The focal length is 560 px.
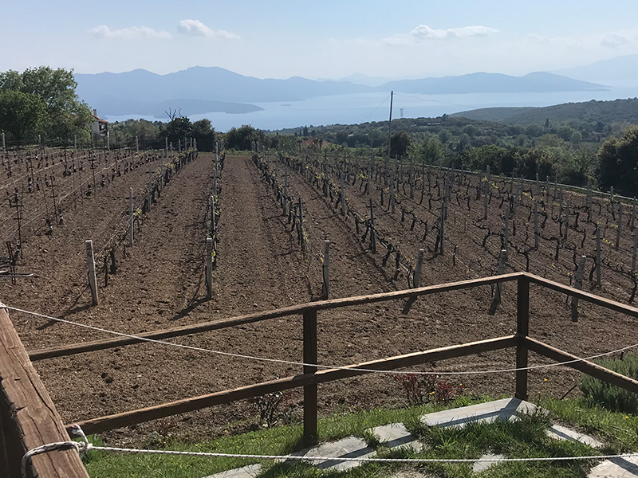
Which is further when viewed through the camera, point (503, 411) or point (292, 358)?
point (292, 358)

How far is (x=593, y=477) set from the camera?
304 cm

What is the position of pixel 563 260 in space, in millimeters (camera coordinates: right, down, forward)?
(7344, 659, 16734)

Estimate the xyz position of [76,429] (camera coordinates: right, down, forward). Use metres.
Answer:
(-0.81, 0.64, 1.86)

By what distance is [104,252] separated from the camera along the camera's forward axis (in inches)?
548

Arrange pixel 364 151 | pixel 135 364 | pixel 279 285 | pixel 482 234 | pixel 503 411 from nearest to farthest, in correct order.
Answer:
pixel 503 411
pixel 135 364
pixel 279 285
pixel 482 234
pixel 364 151

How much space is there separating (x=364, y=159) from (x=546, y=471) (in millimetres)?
50639

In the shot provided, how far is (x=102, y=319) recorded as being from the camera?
9781mm

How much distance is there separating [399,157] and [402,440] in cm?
6410

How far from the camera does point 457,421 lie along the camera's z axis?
3.82 metres

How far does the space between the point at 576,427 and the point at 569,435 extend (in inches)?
7.1

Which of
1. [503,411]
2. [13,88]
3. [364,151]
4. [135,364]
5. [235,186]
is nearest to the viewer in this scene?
[503,411]

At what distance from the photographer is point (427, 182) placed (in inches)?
1398

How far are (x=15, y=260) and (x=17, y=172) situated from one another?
1662 centimetres

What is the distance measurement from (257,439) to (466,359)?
529cm

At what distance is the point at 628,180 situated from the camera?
41062 mm

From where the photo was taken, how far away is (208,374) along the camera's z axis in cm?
763

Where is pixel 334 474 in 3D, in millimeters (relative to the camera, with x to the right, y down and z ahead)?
(88, 1340, 3166)

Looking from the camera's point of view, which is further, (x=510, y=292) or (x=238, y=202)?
(x=238, y=202)

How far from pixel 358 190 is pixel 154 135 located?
45.3 metres

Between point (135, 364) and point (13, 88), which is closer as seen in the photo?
point (135, 364)

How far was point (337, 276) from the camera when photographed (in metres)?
13.3

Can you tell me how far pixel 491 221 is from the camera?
21.8 m
